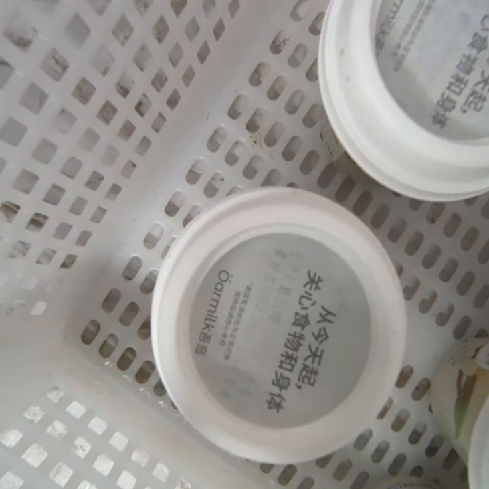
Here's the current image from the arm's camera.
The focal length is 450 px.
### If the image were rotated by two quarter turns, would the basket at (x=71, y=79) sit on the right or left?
right

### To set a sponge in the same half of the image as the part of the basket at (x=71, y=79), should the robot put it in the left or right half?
left

